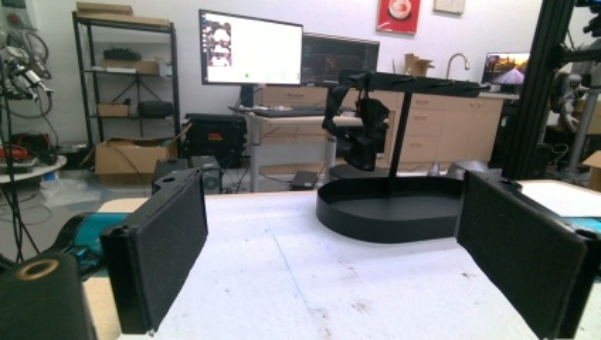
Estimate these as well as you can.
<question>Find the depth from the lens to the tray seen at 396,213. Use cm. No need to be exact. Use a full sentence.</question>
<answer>The tray seen at 396,213 sits 45 cm from the camera.</answer>
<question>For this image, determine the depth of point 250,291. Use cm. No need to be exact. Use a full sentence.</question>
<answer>The distance between the lens and point 250,291 is 26 cm.</answer>
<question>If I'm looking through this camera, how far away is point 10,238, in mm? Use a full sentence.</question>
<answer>Point 10,238 has a depth from the camera of 1565 mm.</answer>
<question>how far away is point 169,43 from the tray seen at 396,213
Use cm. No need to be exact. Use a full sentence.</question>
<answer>The 3D distance between the tray seen at 396,213 and point 169,43 comes to 297 cm.</answer>
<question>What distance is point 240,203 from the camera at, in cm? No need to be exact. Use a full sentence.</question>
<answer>From where the picture was taken, point 240,203 is about 45 cm away.</answer>
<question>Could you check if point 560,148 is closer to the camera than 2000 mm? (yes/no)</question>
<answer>No.</answer>
